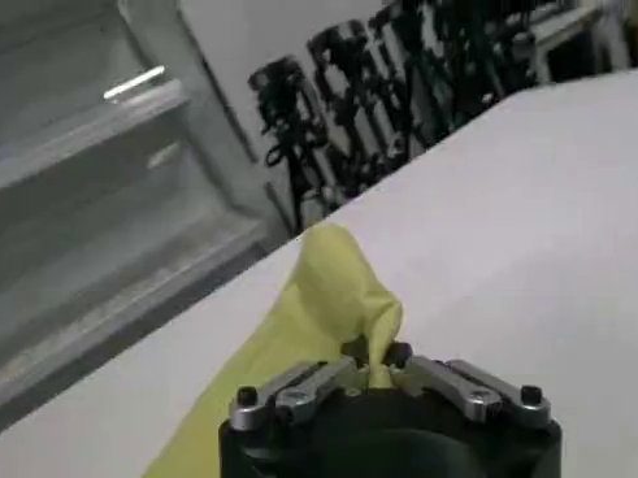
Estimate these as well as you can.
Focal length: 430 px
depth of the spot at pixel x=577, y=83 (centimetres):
72.7
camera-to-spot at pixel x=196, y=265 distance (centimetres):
101.9
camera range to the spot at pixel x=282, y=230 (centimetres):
104.1
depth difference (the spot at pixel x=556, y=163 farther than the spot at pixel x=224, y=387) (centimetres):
12.5
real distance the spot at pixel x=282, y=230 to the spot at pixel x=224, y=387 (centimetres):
69.0
